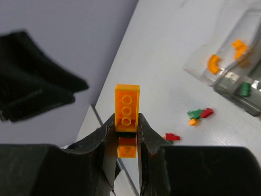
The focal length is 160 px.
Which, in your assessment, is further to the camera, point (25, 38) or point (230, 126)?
point (230, 126)

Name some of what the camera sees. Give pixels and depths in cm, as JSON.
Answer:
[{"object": "orange brick", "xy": [127, 102], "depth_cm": 11.0}]

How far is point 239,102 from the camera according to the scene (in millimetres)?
261

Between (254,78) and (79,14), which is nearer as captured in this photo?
(254,78)

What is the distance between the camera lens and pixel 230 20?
33.5cm

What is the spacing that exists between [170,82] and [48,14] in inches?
19.15

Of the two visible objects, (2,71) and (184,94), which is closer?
(2,71)

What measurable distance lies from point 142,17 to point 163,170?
642 millimetres

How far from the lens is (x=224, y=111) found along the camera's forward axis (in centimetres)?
31.9

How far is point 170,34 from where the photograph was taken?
0.466m

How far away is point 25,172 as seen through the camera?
0.030m

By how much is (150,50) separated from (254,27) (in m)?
0.286

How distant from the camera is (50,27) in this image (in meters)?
0.578

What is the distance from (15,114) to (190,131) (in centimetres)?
33.2

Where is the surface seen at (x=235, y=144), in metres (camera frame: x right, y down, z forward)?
(0.189, 0.088, 0.294)

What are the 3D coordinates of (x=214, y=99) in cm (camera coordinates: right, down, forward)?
(17.1, 0.6, 33.7)

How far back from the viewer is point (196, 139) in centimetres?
35.6

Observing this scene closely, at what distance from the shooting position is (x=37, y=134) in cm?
78.5
